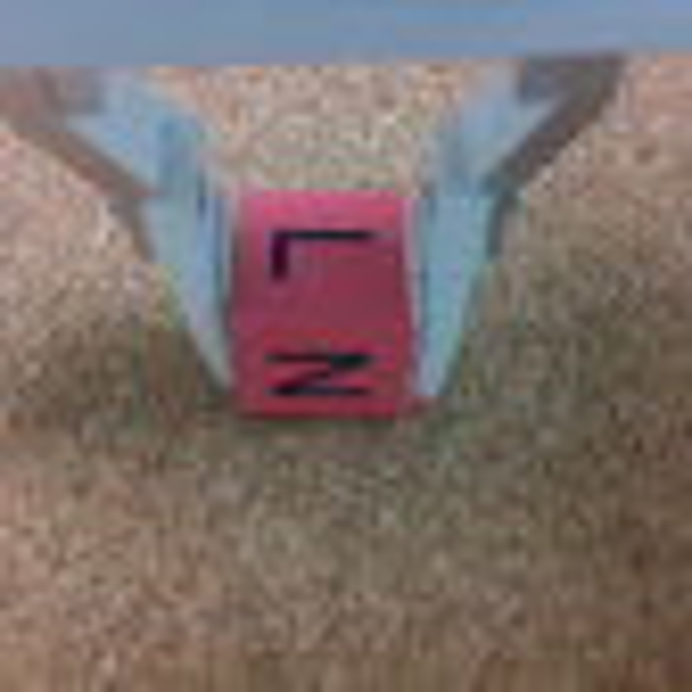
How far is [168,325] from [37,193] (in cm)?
5.6

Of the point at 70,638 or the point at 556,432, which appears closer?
the point at 70,638

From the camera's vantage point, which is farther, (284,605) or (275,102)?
(275,102)

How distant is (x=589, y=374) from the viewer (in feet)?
0.623

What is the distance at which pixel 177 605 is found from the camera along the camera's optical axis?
0.159 metres

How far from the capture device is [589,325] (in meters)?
0.198

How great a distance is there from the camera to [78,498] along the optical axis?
0.171 meters

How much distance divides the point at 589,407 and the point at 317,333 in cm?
6.3

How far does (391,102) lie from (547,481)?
0.120 metres

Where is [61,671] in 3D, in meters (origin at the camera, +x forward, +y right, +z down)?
(0.152, -0.051, 0.056)

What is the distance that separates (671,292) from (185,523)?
4.80 inches

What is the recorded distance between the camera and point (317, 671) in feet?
0.499

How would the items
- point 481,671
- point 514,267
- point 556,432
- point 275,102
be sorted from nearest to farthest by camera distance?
point 481,671
point 556,432
point 514,267
point 275,102

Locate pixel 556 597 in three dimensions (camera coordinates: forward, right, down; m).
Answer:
(0.160, 0.037, 0.046)

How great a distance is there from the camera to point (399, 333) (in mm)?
161

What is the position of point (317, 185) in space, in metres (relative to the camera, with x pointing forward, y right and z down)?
(0.223, -0.010, -0.042)

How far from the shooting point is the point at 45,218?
215 mm

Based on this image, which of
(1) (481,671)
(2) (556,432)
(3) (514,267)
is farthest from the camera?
(3) (514,267)

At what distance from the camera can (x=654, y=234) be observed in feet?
0.706

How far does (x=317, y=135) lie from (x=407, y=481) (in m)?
0.105

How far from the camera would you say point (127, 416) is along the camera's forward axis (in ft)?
0.598
